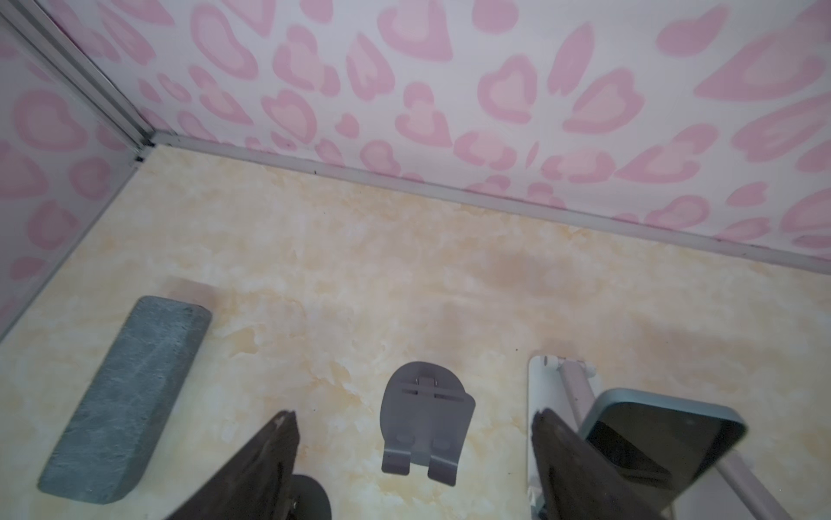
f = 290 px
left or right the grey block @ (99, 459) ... left
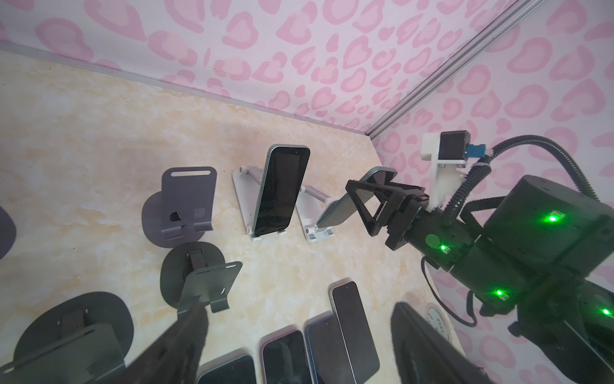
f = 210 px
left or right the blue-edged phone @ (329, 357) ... right
